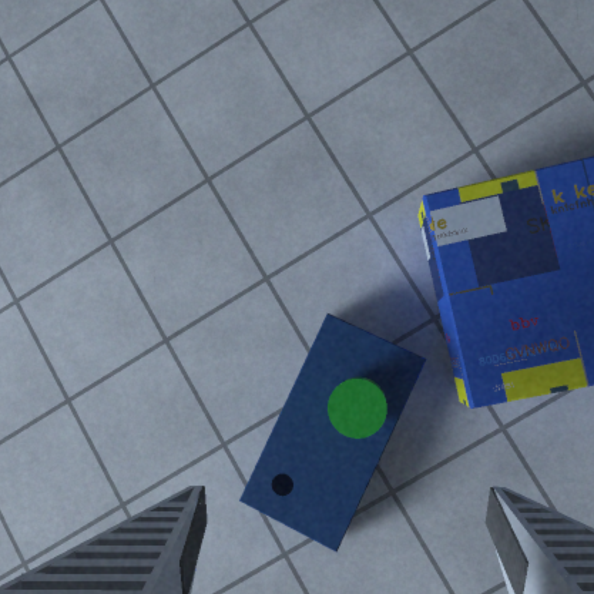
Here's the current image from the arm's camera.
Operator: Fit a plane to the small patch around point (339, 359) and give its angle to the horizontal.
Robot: About 0°
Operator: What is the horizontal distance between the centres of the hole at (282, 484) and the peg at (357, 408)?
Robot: About 4.2cm
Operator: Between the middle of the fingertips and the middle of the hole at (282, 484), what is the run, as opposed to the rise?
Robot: About 2.8cm
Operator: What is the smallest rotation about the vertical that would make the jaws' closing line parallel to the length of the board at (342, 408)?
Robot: About 65°
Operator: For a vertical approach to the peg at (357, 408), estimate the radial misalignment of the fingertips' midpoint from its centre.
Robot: About 2.4cm
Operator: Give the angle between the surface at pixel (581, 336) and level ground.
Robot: About 0°
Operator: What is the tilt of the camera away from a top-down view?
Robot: About 10°
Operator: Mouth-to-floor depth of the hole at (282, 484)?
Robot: About 0.5cm
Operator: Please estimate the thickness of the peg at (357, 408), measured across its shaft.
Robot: About 2.0cm
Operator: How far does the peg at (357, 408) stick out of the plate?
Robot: About 1.5cm
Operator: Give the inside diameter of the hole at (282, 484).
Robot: About 0.8cm
